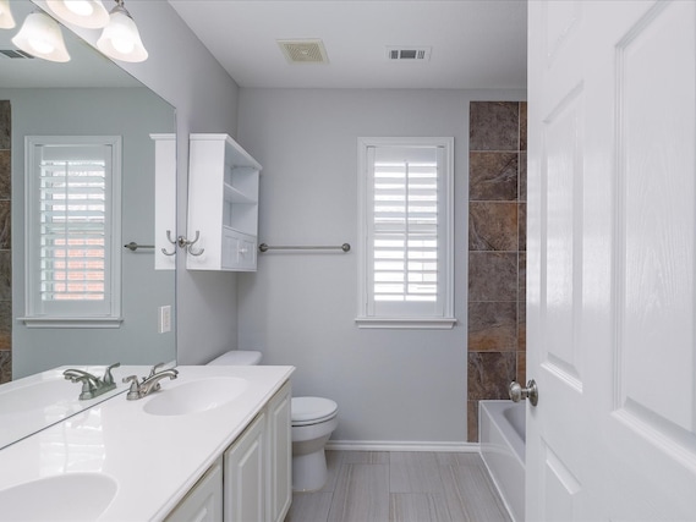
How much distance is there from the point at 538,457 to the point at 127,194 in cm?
167

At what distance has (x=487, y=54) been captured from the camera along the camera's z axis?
2405mm

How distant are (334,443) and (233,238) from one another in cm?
164

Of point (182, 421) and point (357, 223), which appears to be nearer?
point (182, 421)

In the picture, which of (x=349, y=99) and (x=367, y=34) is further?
(x=349, y=99)

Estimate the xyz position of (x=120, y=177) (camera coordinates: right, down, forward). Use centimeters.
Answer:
(-88, -32, 155)

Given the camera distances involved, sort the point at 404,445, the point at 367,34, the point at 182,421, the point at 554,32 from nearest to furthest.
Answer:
the point at 554,32, the point at 182,421, the point at 367,34, the point at 404,445

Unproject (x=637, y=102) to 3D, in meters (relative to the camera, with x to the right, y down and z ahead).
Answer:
(0.45, -0.25, 0.63)

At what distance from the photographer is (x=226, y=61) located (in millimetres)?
2524

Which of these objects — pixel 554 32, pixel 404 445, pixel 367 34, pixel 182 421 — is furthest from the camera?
pixel 404 445

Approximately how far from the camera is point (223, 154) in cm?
211

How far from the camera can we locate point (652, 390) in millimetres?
596

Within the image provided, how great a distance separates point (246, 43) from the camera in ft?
7.57

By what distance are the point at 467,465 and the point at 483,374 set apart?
0.60 meters

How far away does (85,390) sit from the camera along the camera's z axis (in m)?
1.42

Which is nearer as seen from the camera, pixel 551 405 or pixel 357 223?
pixel 551 405

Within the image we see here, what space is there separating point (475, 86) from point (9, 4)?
101 inches

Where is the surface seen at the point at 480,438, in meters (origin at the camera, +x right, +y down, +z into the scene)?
(0.92, 1.24, 2.81)

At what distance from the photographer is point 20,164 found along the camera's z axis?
1.13 m

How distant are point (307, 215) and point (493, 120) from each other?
1485 millimetres

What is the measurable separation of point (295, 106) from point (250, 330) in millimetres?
1639

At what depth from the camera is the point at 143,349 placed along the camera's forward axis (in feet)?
5.63

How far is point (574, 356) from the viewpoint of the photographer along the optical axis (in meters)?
0.86
